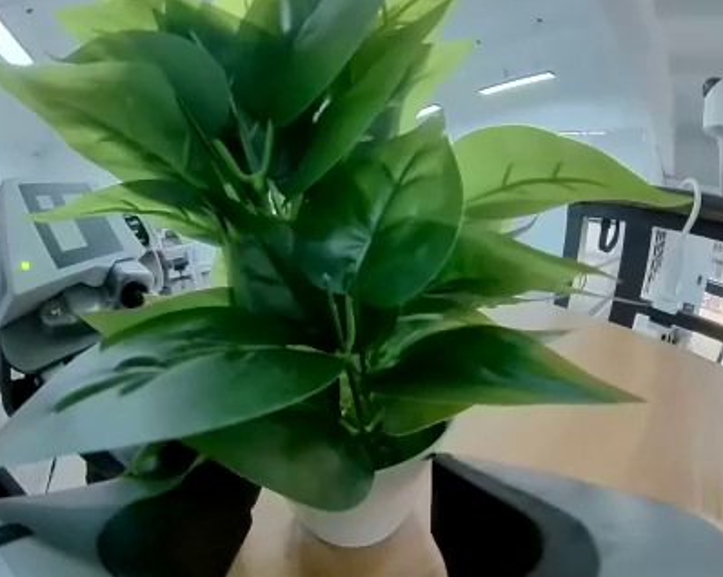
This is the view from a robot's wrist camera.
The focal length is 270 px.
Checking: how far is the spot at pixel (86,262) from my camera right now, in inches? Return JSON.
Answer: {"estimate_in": 3.7}
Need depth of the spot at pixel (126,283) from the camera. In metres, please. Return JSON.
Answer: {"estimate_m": 0.115}
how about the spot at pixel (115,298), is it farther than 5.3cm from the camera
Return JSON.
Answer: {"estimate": true}
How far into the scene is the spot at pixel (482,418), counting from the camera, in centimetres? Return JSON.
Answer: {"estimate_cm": 23.6}
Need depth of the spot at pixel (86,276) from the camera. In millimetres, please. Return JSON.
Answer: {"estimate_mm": 97}
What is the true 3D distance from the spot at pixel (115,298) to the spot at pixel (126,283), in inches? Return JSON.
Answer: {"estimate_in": 0.4}
